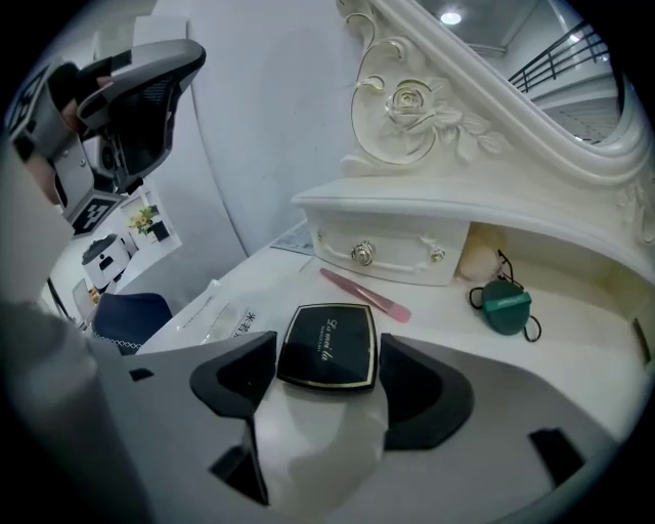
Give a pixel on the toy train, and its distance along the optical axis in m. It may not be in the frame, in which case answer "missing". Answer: missing
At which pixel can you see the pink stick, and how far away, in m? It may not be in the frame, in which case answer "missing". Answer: (366, 295), 0.152 meters
